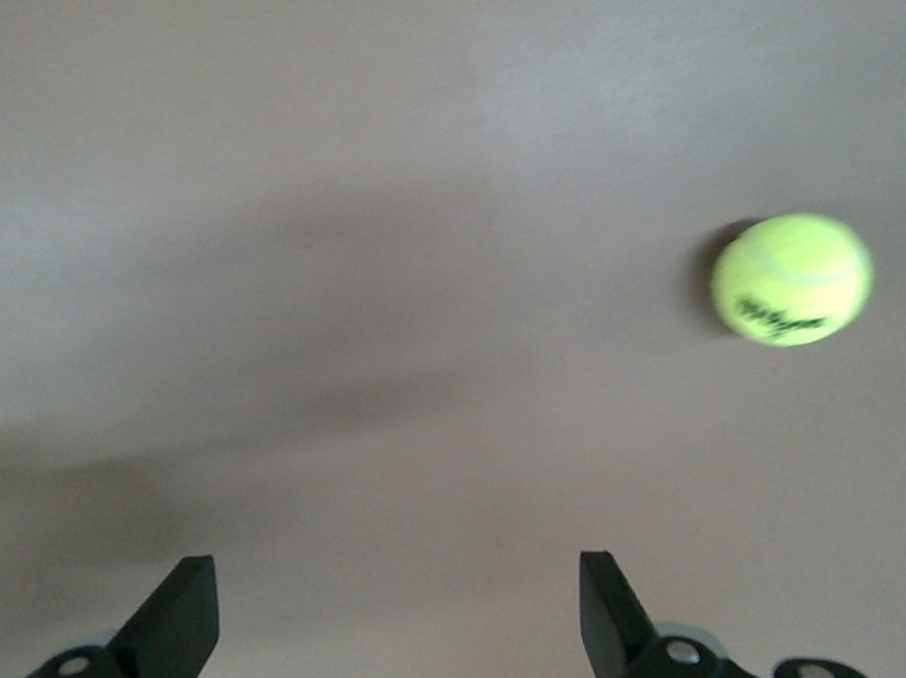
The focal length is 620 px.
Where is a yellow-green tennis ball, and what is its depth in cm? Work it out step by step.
Pixel: (792, 280)
Endpoints: (792, 215), (792, 344)
Apparent size = 344 − 215 = 129 px
Real size ≈ 6.6 cm
Distance from the camera = focal length × real size / apparent size = 620 × 6.6 / 129 = 31.7 cm
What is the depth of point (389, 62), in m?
0.331
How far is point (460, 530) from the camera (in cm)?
40.7
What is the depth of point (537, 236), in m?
0.354
